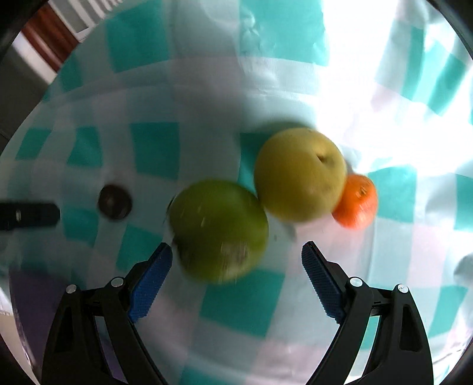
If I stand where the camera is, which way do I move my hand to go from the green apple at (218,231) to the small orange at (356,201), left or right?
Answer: Right
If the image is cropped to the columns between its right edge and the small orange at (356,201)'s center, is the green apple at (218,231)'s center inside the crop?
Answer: No
